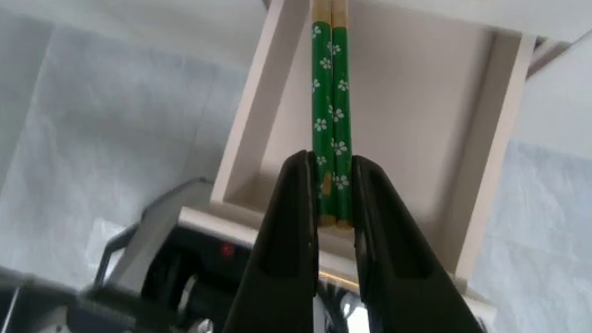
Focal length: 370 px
The spot at pixel 572,258 is at a depth of 80.4 cm.
A string stretched from the spot at pixel 437,131 to the spot at pixel 131,168 would measure 82.4 cm.
In camera coordinates, the spot at pixel 437,131 has a depth of 55.7 cm.
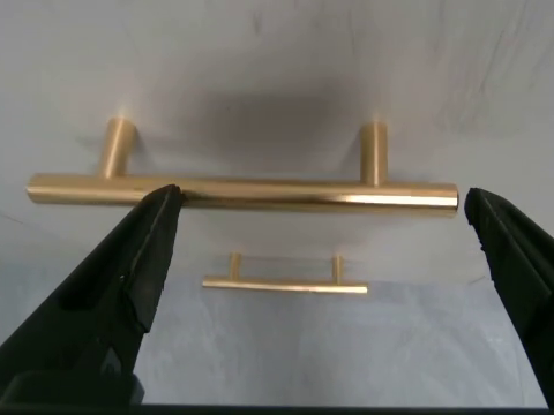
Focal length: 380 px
The spot at pixel 294,353 is at a depth of 44.8 cm.
A string stretched from the spot at pixel 305,307 to the spot at pixel 215,384 would measure 13.9 cm.
In camera coordinates, the spot at pixel 215,384 has a depth of 45.0 cm.
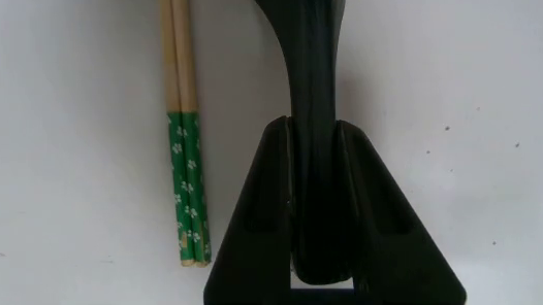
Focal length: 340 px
The spot at pixel 55,8 is at a depth of 15.4 cm.
A string stretched from the spot at pixel 37,78 to the spot at pixel 172,267 would measure 10.9 cm.
In camera coordinates, the spot at pixel 24,36 has a depth of 15.6 cm.
